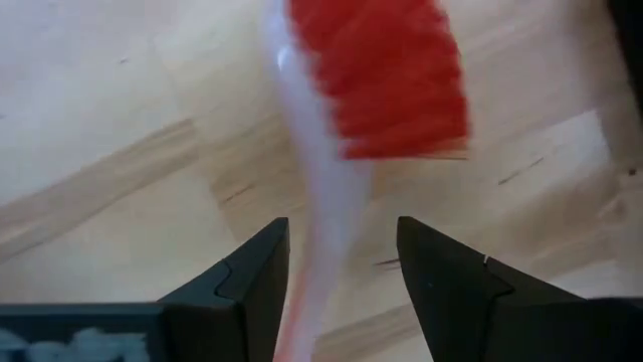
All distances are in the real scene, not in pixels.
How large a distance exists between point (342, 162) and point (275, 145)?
2.5cm

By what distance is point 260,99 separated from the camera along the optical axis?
0.119 metres

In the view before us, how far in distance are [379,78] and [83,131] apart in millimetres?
115

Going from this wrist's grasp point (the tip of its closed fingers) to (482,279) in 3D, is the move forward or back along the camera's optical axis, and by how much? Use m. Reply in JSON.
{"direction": "back", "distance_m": 0.044}

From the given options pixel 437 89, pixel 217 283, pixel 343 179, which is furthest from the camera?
pixel 343 179

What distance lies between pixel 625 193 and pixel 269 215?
0.128 meters

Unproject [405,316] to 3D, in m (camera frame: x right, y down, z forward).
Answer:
(0.034, 0.054, 0.128)

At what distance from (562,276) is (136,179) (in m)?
0.167

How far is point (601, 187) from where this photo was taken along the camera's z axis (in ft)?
0.373

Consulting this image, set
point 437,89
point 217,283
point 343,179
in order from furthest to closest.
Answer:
point 343,179, point 437,89, point 217,283

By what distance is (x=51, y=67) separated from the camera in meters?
0.123

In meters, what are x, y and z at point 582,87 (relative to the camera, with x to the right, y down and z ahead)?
(0.088, -0.031, 0.109)

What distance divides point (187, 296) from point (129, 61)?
0.333 ft

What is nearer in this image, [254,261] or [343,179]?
[254,261]

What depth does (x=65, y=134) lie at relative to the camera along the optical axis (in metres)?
0.127

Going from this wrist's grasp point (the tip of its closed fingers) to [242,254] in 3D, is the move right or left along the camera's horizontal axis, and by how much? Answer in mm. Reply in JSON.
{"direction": "left", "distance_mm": 29}

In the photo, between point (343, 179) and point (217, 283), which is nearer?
point (217, 283)

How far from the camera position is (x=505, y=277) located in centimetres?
6.5

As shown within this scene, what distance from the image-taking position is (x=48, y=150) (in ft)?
0.423

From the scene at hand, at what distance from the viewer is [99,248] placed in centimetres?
13.5

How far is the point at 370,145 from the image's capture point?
104mm

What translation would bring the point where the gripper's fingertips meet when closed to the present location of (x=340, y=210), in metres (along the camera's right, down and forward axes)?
(-0.003, -0.007, 0.014)

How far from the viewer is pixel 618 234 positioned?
116 millimetres

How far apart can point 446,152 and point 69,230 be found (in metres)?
0.154

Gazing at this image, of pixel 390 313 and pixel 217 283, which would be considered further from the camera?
pixel 390 313

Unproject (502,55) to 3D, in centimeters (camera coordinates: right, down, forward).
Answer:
(6.2, -4.2, 10.9)

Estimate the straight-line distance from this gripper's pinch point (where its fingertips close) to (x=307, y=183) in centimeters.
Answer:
2.6
